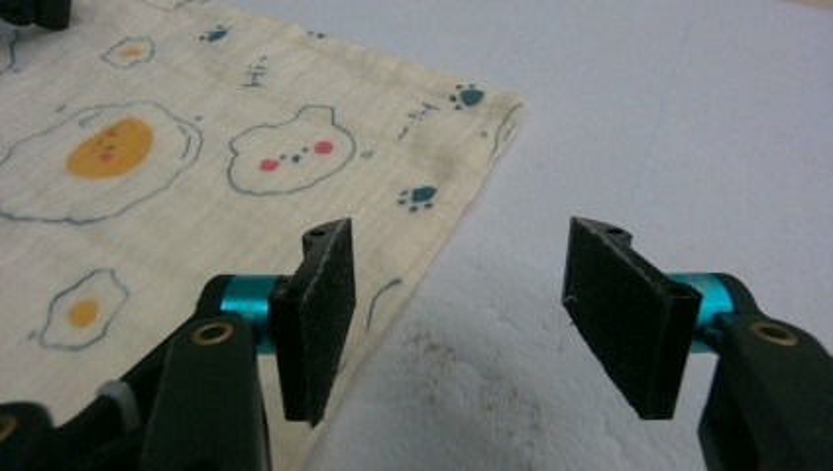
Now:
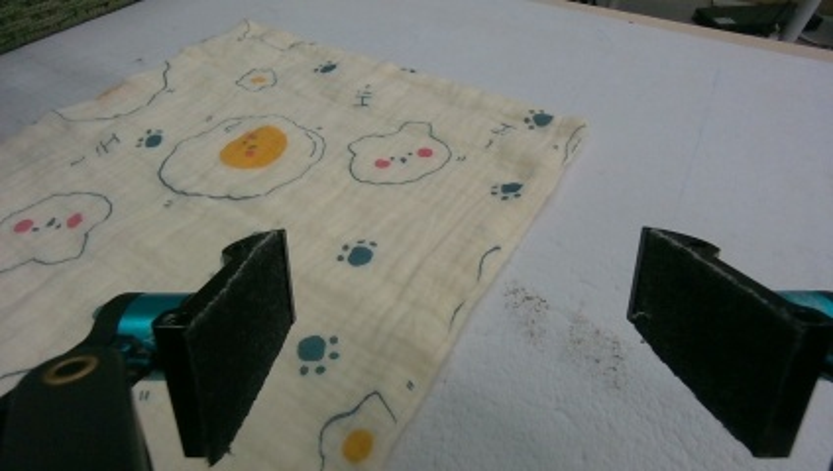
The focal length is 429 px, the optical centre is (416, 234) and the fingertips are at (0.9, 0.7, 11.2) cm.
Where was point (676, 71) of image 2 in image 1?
[640, 25]
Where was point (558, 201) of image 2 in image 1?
[483, 207]
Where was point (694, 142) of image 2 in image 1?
[653, 120]
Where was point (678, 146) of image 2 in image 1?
[634, 126]
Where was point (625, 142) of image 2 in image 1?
[570, 123]
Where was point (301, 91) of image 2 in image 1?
[181, 67]
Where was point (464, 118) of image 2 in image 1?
[377, 98]
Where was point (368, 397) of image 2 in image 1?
out of view
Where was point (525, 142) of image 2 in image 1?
[448, 129]
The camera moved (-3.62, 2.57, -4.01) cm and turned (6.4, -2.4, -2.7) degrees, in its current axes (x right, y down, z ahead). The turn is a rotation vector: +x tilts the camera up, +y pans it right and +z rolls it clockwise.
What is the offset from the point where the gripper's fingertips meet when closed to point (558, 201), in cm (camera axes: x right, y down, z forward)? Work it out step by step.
Match in image 1: (483, 207)
Lens distortion: small
With the camera's turn undone = (483, 207) rotated by (-6.4, 2.4, 2.7) degrees = (502, 259)
Shift in y = 259 - 201 = 58 px
Pixels from centre = 259 - 234 = 25 px
Depth = (focal length * move down - pixels from centre * move ahead) / shift = (429 * 2.57 - 25 * (-4.01)) / 58 = (1102.53 - (-100.25)) / 58 = 1202.78 / 58 = 20.7 cm
Right of the camera = (x - centre x) * depth / focal length = (558 - 416) * 20.7 / 429 = 6.9 cm
Down from the camera = (y - centre y) * depth / focal length = (201 - 234) * 20.7 / 429 = -1.6 cm
From the fingertips = (right, down, depth) - fingertips = (6.9, -1.6, 20.7) - (0.9, 0.7, 11.2) = (6.0, -2.3, 9.5) cm
Is that point where the fingertips would close? no
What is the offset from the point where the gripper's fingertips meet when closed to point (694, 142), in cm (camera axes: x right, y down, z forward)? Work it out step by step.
Match in image 1: (653, 120)
Lens distortion: small
With the camera's turn undone = (653, 120) rotated by (-6.4, 2.4, 2.7) degrees = (676, 180)
Shift in y = 180 - 142 = 38 px
Pixels from centre = 180 - 234 = -54 px
Depth = (focal length * move down - pixels from centre * move ahead) / shift = (429 * 2.57 - (-54) * (-4.01)) / 38 = (1102.53 - 216.54) / 38 = 885.99 / 38 = 23.3 cm
Right of the camera ~ 15.3 cm
Down from the camera ~ -5.1 cm
From the fingertips = (right, down, depth) - fingertips = (15.3, -5.1, 23.3) - (0.9, 0.7, 11.2) = (14.4, -5.8, 12.1) cm
Is that point where the fingertips would close? no
